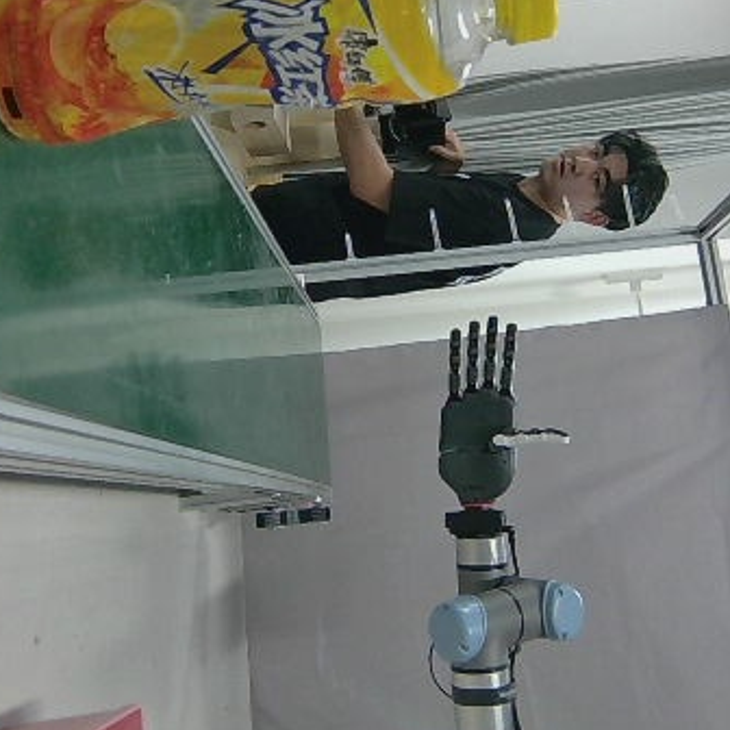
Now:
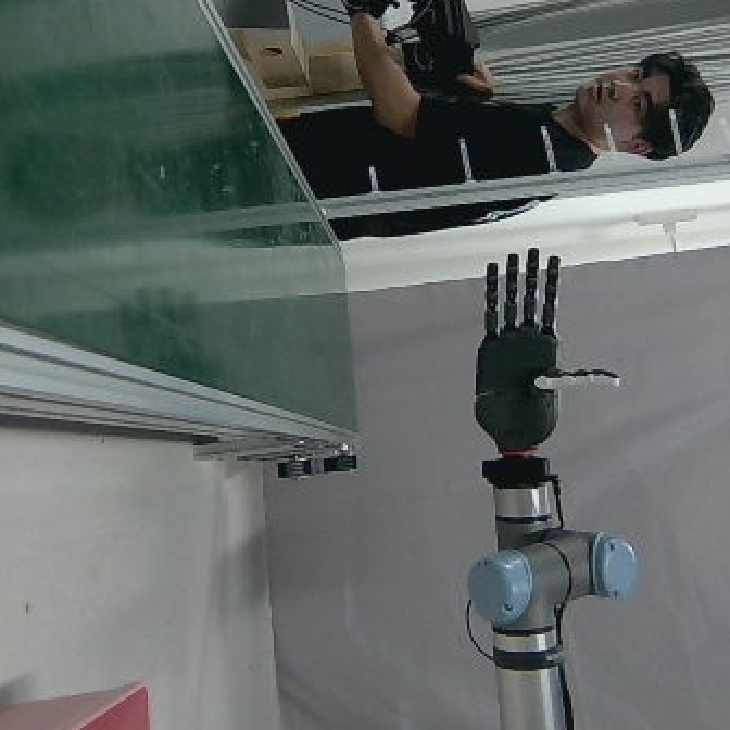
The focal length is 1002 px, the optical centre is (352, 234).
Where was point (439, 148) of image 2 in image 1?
[411, 219]
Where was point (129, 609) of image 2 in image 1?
[120, 646]
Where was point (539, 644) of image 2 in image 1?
[493, 682]
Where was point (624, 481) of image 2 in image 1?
[580, 532]
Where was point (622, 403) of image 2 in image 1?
[579, 457]
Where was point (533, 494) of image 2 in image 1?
[491, 543]
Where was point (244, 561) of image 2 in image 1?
[224, 605]
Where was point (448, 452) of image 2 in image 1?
[415, 504]
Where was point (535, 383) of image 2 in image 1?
[493, 441]
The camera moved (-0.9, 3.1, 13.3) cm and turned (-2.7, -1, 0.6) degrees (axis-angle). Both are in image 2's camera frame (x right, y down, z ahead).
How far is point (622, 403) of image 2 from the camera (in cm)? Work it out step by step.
Same point in image 1: (579, 457)
Lens distortion: small
Without the rotation = (579, 457) rotated by (2.7, 1, -0.6) degrees = (597, 406)
Shift in x = 597 - 622 = -25 px
Pixels from centre = 597 - 352 = 245 px
Depth = (focal length · move right - pixels from centre · move ahead) / shift = (1002 · (-0.9) - 245 · 13.3) / (-25) = (-901.8 - 3258.5) / (-25) = -4160.3 / (-25) = 166.4 cm
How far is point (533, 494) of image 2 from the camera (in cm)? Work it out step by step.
Same point in image 1: (491, 543)
Lens distortion: small
Without the rotation = (491, 543) rotated by (2.7, 1, -0.6) degrees = (510, 491)
Shift in x = 510 - 533 = -23 px
Pixels from centre = 510 - 352 = 158 px
Depth = (focal length · move right - pixels from centre · move ahead) / shift = (1002 · (-0.9) - 158 · 13.3) / (-23) = (-901.8 - 2101.4) / (-23) = -3003.2 / (-23) = 130.6 cm
